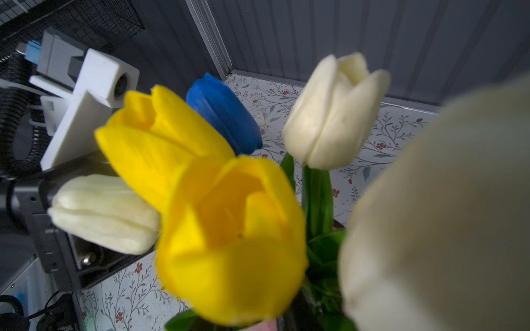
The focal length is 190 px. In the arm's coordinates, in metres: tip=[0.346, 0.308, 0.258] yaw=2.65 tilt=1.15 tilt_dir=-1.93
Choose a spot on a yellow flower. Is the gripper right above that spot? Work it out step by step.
Yellow flower: pixel (232, 259)
Where the gripper would land: (303, 301)
Offset right in the image ≈ 0.007 m, after correcting for the viewing angle (in raw pixels, the point is left of the landing spot)
Offset up in the image ≈ -0.007 m, after correcting for the viewing angle (in raw pixels, the point is above the landing spot)
Image right, in the arm's axes = (cos(yaw), sin(yaw)) = (cos(2.65), sin(2.65)) = (-0.882, 0.472)
Image up, in the arm's axes = (-sin(yaw), cos(yaw)) = (-0.472, -0.882)
Move = offset right * image right + offset up * image up = 0.007 * (-0.882, 0.472) + (-0.007) * (-0.472, -0.882) = (-0.003, 0.009) m
Goal = tip + move = (0.346, 0.308) + (-0.003, 0.009) = (0.343, 0.317) m
Distance to move = sqrt((-0.003)^2 + 0.009^2) = 0.009 m
Lined up (within 0.02 m)? 0.009 < 0.02, so yes
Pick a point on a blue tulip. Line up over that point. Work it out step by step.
Blue tulip: pixel (210, 97)
Where the gripper would land: (303, 301)
Offset right in the image ≈ -0.004 m
Offset up in the image ≈ 0.054 m
Image right, in the arm's axes = (cos(yaw), sin(yaw)) = (cos(2.65), sin(2.65)) = (-0.882, 0.472)
Image up, in the arm's axes = (-sin(yaw), cos(yaw)) = (-0.472, -0.882)
Move = offset right * image right + offset up * image up = -0.004 * (-0.882, 0.472) + 0.054 * (-0.472, -0.882) = (-0.022, -0.050) m
Goal = tip + move = (0.346, 0.308) + (-0.022, -0.050) = (0.324, 0.258) m
Distance to move = sqrt((-0.022)^2 + (-0.050)^2) = 0.055 m
Lined up already (within 0.02 m)? 0.055 >= 0.02, so no
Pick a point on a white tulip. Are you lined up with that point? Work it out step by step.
White tulip: pixel (335, 108)
Where the gripper would land: (303, 301)
Offset right in the image ≈ 0.046 m
Offset up in the image ≈ 0.041 m
Image right, in the arm's axes = (cos(yaw), sin(yaw)) = (cos(2.65), sin(2.65)) = (-0.882, 0.472)
Image up, in the arm's axes = (-sin(yaw), cos(yaw)) = (-0.472, -0.882)
Move = offset right * image right + offset up * image up = 0.046 * (-0.882, 0.472) + 0.041 * (-0.472, -0.882) = (-0.060, -0.014) m
Goal = tip + move = (0.346, 0.308) + (-0.060, -0.014) = (0.286, 0.294) m
Distance to move = sqrt((-0.060)^2 + (-0.014)^2) = 0.062 m
Lined up (within 0.02 m)? 0.062 >= 0.02, so no
